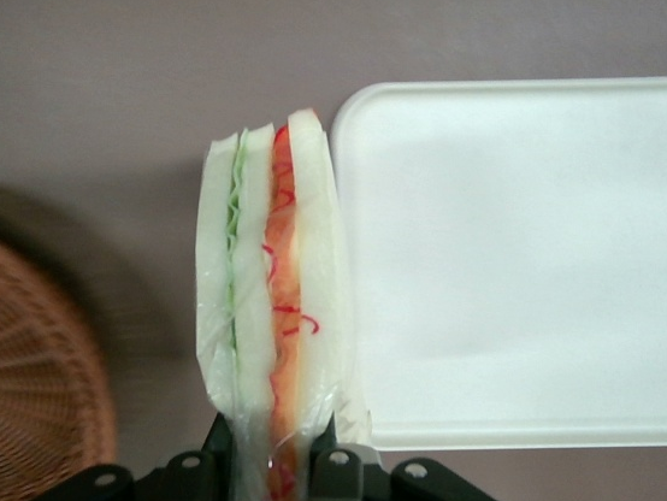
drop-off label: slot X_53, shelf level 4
Prompt: How far away does the reddish-brown wicker basket located at (13,385) sit from the point where this was shot?
Response: 339mm

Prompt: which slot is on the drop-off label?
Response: The label says slot X_53.

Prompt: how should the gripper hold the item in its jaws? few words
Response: Gently, without squashing it

Prompt: Need depth of the beige tray located at (525,265) from the camera.
Response: 324mm

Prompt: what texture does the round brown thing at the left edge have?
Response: It has a woven, wicker-like texture.

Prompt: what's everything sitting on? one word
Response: Table

